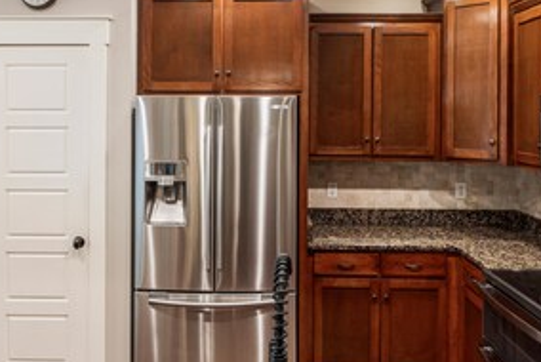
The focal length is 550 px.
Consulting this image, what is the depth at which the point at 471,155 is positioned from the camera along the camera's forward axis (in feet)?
10.9

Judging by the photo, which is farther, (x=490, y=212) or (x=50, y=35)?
(x=490, y=212)

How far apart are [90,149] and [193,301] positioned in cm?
100

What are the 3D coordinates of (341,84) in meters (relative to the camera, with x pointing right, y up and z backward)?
(0.45, 0.63, -3.48)

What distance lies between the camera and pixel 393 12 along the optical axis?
369 centimetres

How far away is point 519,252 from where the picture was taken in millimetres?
3141

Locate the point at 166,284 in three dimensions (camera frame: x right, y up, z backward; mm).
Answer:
(-571, -548, -3040)

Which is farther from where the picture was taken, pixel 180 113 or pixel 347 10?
pixel 347 10

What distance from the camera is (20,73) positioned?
2.93m

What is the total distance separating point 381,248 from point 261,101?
1.10 metres

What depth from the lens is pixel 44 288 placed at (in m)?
3.10

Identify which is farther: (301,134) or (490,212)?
(490,212)

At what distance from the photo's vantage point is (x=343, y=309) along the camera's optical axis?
3.32m

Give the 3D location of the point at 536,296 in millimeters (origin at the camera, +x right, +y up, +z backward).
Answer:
(1087, -458, -2382)

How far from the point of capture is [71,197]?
3.03 m

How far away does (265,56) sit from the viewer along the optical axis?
310 cm

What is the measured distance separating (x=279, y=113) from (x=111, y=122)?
930 mm

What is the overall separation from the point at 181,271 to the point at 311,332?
2.83 ft

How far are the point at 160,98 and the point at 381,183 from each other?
5.53 feet

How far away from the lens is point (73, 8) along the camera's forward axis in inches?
114

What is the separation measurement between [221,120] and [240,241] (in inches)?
25.8
